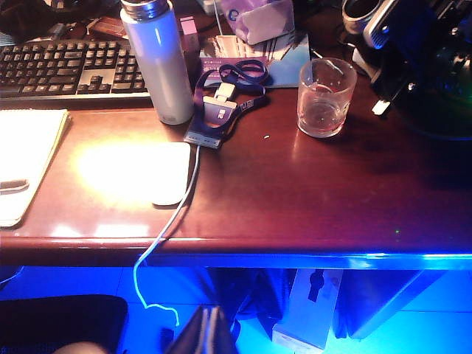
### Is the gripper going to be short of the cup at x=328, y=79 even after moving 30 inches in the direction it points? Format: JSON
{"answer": false}

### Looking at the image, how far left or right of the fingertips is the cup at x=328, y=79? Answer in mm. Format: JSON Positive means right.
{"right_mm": 129}

